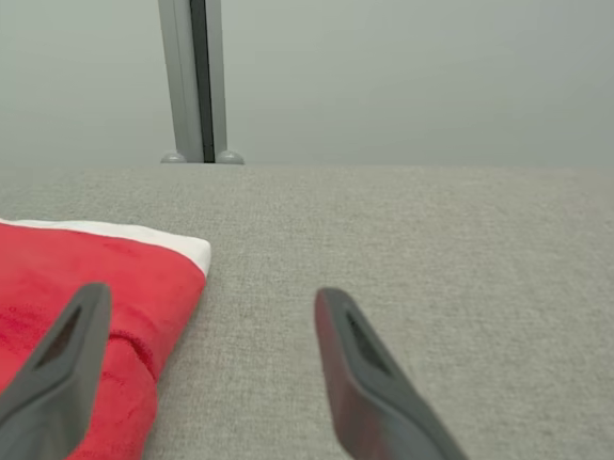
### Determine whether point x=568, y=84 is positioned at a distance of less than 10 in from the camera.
no

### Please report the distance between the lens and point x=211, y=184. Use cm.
I'd say 37.5 cm.

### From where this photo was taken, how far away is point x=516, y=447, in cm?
Roughly 19.3 cm from the viewpoint.

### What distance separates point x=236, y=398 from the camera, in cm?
That's 20.0 cm.

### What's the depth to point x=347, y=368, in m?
Roughly 0.089 m from the viewpoint.

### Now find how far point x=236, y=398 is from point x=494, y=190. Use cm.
Looks like 24.8 cm.

